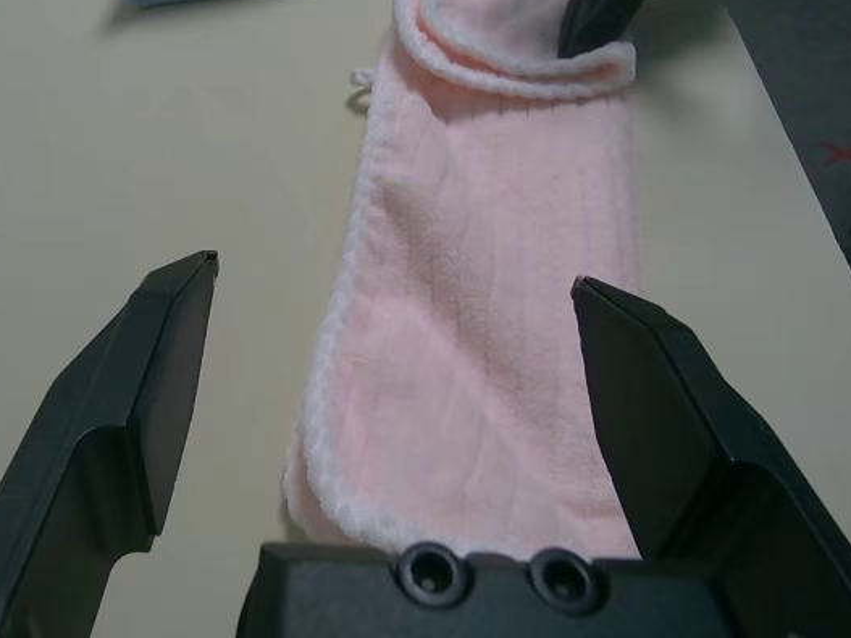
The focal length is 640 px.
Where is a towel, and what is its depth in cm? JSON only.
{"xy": [444, 428], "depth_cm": 20.2}
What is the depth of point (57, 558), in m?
0.070
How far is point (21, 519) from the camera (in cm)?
6.7
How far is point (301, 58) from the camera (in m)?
0.389
